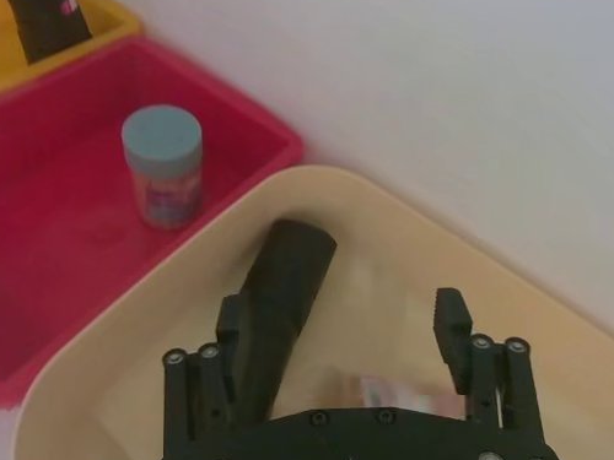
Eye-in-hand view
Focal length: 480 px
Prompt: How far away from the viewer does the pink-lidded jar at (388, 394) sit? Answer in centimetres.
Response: Around 29.9cm.

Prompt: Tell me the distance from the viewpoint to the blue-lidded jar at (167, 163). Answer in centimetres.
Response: Estimated at 29.8cm.

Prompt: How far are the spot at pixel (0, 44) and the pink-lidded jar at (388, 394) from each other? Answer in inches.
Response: Approximately 17.9in.

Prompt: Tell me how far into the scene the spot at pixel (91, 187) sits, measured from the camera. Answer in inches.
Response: Roughly 14.5in.

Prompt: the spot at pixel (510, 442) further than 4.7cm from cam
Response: Yes

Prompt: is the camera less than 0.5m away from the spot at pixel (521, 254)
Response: Yes

